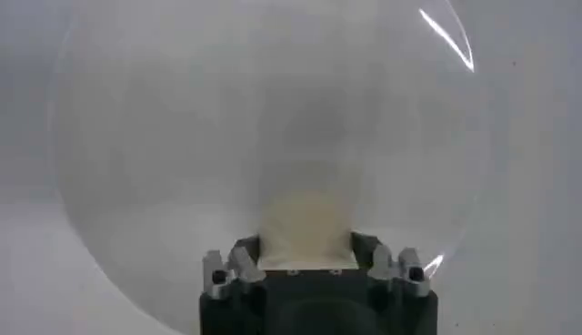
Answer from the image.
[INFO] nearer to lens (pixel x=55, y=251 / pixel x=434, y=113): Pixel x=55, y=251
[INFO] line length pixel x=352, y=45 to pixel x=469, y=279: 10 in
[INFO] pixel x=125, y=284 to pixel x=518, y=258 straight line: 14 in
[INFO] farther target (pixel x=518, y=258, pixel x=401, y=47): Pixel x=518, y=258
[INFO] measured depth of pixel x=125, y=284: 9 in
[INFO] pixel x=352, y=45 observed depth: 9 in
[INFO] lens-to-pixel x=469, y=279 distance: 11 in
[INFO] pixel x=434, y=113 → pixel x=55, y=251 length: 12 in
